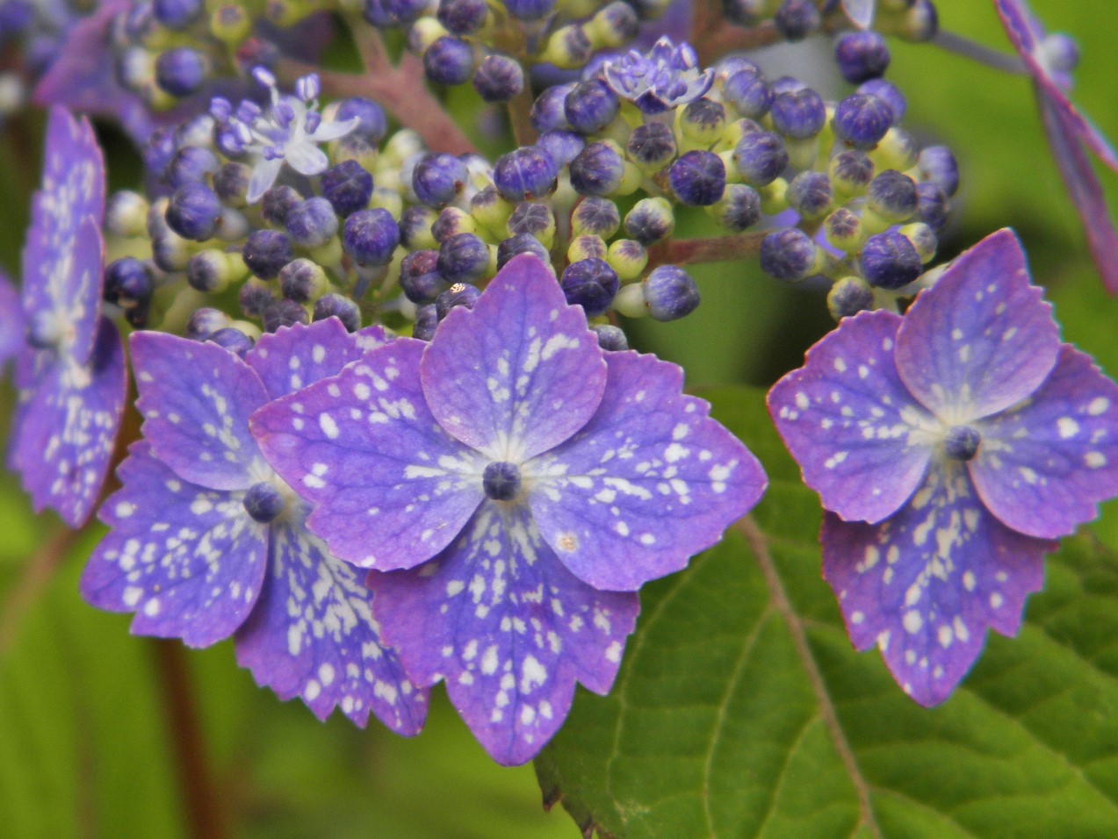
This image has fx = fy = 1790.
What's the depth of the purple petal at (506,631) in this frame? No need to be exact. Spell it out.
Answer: One hundred forty-one millimetres
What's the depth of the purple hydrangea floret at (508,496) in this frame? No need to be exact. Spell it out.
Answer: One hundred thirty-nine millimetres
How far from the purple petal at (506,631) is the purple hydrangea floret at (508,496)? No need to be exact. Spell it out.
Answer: Eleven millimetres
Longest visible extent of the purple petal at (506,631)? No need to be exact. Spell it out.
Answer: Twenty-one millimetres
